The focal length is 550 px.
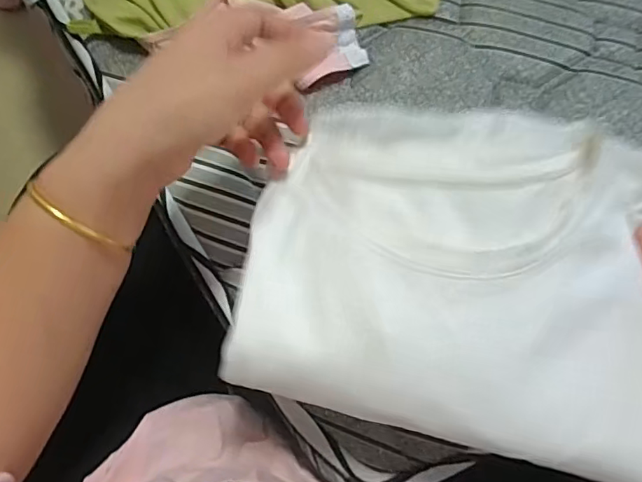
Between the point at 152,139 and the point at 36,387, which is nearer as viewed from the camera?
the point at 152,139

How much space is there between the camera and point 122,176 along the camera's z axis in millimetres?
262

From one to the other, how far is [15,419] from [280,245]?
0.586 ft

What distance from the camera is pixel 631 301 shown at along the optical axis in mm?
344

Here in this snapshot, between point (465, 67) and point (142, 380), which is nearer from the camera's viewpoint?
point (142, 380)

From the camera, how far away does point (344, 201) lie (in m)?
0.332

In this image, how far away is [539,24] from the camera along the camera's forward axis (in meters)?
0.534

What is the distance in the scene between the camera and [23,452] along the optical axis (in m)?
0.309

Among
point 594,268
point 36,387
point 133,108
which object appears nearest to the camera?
point 133,108

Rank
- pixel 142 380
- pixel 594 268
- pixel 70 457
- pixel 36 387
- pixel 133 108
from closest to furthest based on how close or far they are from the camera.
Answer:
pixel 133 108, pixel 36 387, pixel 594 268, pixel 70 457, pixel 142 380

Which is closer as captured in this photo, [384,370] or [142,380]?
[384,370]

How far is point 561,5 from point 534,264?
0.350 m

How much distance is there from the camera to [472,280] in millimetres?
307

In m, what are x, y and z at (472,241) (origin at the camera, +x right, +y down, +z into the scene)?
(0.081, 0.000, 0.310)

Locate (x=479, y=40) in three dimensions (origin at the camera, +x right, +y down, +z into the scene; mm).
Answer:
(143, -185, 521)

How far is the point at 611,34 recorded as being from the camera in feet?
1.788

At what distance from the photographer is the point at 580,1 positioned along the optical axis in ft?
1.807

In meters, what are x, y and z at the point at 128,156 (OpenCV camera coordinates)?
(-0.095, -0.041, 0.258)

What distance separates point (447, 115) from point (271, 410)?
0.269m

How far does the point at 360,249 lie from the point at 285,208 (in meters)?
0.055

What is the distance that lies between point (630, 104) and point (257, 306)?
16.02 inches

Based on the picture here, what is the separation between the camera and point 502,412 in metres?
0.311
